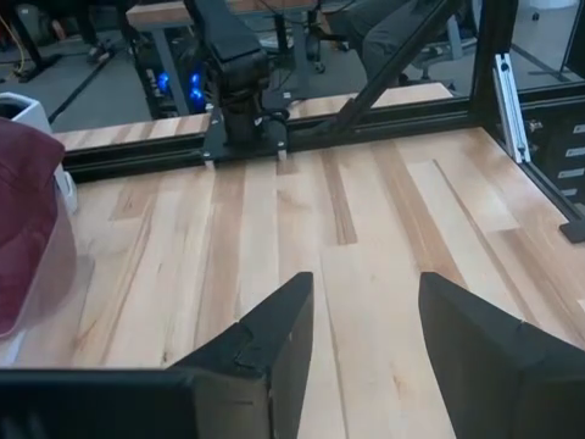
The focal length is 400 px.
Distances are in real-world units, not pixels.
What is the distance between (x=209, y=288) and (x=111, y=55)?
4.44 meters

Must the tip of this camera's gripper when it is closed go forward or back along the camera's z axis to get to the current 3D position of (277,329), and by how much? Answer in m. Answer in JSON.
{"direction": "back", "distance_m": 0.036}

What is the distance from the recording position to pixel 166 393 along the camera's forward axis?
3.7cm

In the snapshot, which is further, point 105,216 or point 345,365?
point 105,216

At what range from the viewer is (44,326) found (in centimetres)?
40.6

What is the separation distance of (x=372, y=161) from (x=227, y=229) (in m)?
0.22

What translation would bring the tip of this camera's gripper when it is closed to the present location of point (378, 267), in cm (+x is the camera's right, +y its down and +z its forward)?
(6.7, 2.9, 28.8)

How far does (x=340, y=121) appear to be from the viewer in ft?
1.89

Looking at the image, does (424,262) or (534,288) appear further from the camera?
(424,262)

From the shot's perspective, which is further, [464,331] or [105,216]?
[105,216]

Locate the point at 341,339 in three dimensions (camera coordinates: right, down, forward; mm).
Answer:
(43, 104, 338)

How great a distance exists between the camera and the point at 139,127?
0.75 meters

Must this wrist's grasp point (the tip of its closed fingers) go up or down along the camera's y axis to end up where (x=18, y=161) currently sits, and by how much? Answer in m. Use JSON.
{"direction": "up", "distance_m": 0.071}

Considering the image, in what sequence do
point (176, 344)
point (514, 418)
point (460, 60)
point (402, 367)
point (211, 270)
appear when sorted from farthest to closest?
point (460, 60), point (211, 270), point (176, 344), point (402, 367), point (514, 418)

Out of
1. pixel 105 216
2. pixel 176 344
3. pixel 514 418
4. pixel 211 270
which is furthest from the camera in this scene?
pixel 105 216

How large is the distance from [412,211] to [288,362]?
40.8 centimetres

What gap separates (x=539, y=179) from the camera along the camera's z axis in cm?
46.1

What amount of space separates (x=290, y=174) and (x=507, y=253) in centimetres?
29.6

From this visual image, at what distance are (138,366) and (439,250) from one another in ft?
1.00

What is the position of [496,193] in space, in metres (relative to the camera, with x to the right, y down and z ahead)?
(0.247, -0.032, 0.454)

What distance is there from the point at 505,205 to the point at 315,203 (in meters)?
0.23

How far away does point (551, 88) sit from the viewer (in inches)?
23.41

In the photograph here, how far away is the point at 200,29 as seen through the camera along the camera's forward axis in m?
0.51

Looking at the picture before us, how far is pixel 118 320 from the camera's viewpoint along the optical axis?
0.40 meters

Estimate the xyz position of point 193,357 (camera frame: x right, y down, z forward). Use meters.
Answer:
(-0.016, 0.022, 0.064)

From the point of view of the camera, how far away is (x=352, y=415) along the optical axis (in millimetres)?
287

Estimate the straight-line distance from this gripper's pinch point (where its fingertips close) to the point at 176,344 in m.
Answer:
0.30
